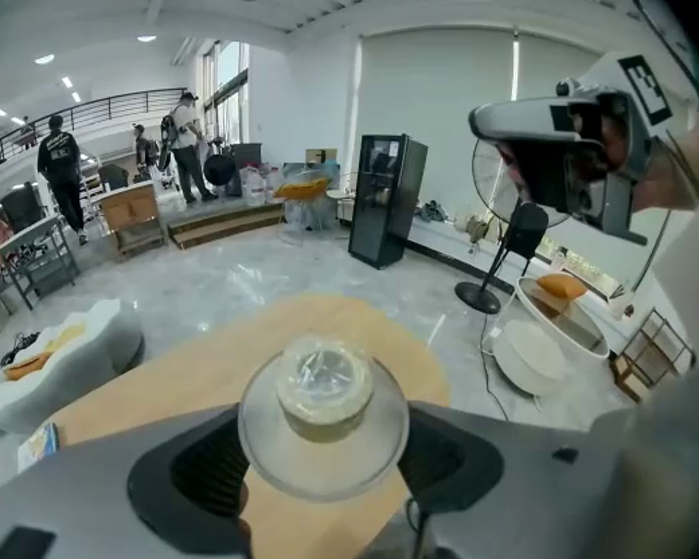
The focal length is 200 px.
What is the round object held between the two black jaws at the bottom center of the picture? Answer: A roll of translucent tape
Looking at this photo, what's the depth of pixel (139, 384)? Answer: It's 0.8 feet away.
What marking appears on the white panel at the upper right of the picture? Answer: A black-and-white square marker pattern
Can you estimate how far the table at (175, 374) is from pixel (321, 208)? Answer: Around 8.3 feet.
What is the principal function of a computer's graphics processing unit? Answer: It performs many calculations in parallel, chiefly to render images and video.
Can you tell how far pixel (227, 210) is from the camera? Answer: It's about 8.1 feet away.
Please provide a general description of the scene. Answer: The photo shows a bright, spacious interior with white walls, a glossy gray floor and large covered windows, viewed from behind a gripper. Several people are standing or walking at the left, near a raised area with a dark railing. Various furnishings and appliances are placed around the room.
